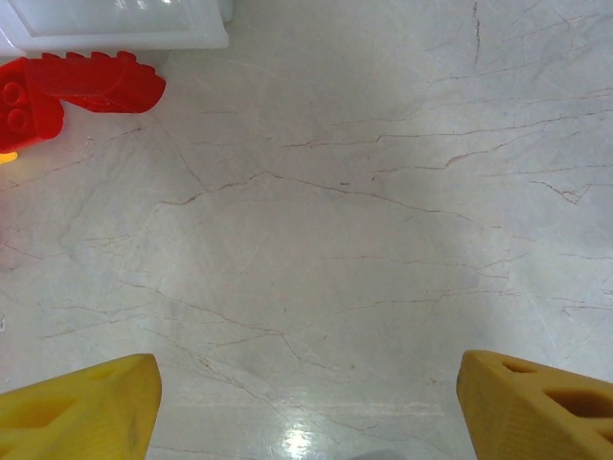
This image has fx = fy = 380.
(1) Estimate how far from the lens the white three-compartment plastic tray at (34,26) is. A rough figure will do. Reply in plain English.
Solution: About 189 mm.
(2) pointing at the white three-compartment plastic tray: required horizontal and vertical move
A rough figure will do. Reply in plain English.
Solution: 137 mm left and 82 mm up, then it's aligned.
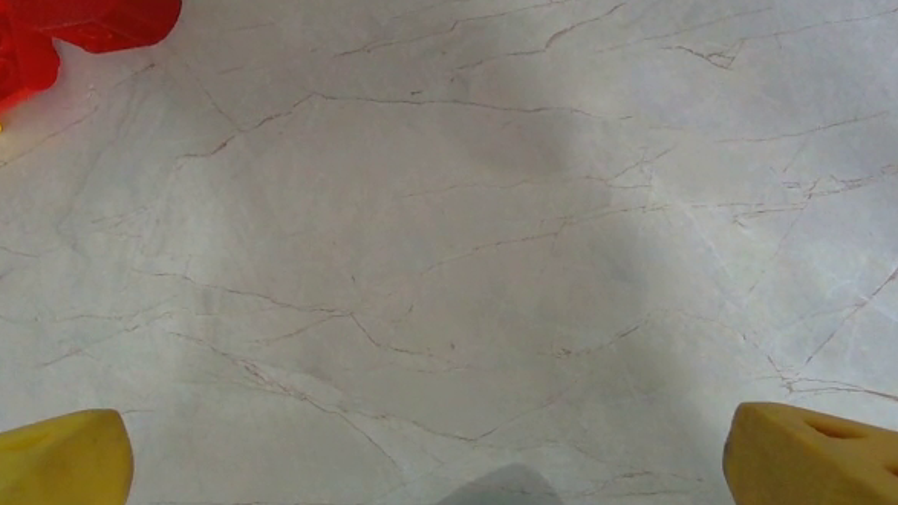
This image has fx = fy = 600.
(3) Estimate how far from the lens the red lego at (109,11) is. A rough figure will do. Reply in plain English.
Solution: About 233 mm.
(4) pointing at the red lego at (109,11): required horizontal and vertical move
A rough figure will do. Reply in plain English.
Solution: 123 mm left and 40 mm up, then it's aligned.
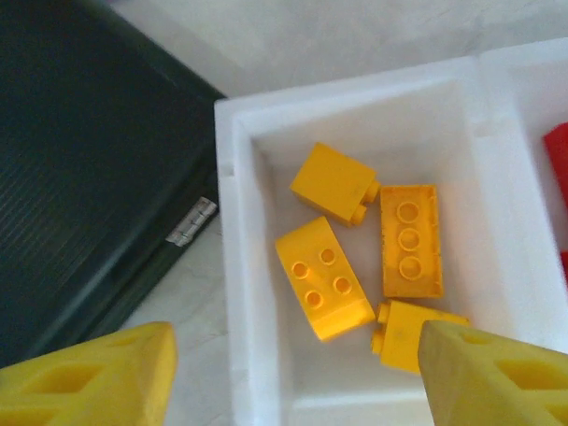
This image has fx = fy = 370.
(5) Estimate how far from the lens the yellow plastic brick at (324,283) is. A rough figure will do. Reply in plain English.
Solution: About 184 mm.
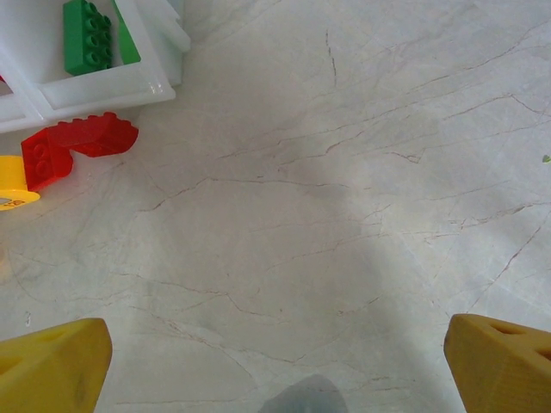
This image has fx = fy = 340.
(6) Estimate how far from the lens the green lego at (87,36) is. A rough figure will do. Reply in plain English.
Solution: About 274 mm.
